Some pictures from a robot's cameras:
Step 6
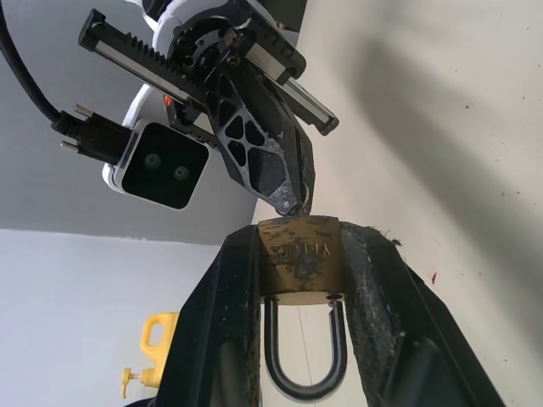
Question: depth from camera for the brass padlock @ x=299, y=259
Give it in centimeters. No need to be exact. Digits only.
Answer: 9

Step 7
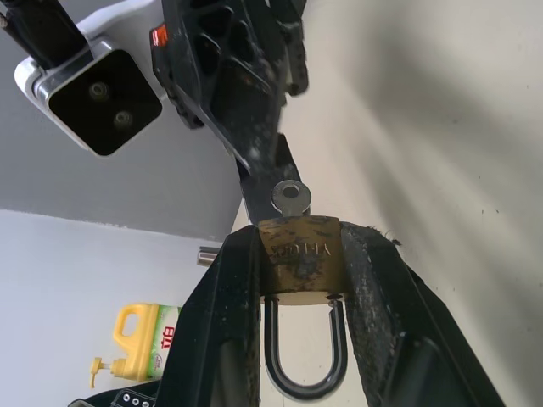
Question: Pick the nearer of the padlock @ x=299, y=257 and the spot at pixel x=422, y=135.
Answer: padlock @ x=299, y=257

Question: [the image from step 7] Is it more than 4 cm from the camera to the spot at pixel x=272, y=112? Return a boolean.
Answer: true

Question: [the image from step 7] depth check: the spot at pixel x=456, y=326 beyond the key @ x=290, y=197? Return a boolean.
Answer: false

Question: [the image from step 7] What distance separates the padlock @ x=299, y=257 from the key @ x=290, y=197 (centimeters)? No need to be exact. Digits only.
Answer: 2

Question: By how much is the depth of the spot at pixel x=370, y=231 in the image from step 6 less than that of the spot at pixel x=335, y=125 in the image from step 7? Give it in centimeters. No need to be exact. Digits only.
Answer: 23

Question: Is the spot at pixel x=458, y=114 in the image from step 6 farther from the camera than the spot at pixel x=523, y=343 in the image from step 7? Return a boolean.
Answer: true

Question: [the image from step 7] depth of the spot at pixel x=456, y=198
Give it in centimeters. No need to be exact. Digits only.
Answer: 16

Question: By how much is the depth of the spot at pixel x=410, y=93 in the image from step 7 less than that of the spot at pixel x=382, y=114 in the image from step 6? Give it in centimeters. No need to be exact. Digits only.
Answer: 4

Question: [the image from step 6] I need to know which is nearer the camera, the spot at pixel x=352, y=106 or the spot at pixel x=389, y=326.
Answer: spot at pixel x=389, y=326

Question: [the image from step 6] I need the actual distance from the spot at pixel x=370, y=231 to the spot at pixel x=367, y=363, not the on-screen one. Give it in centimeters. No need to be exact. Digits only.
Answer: 3

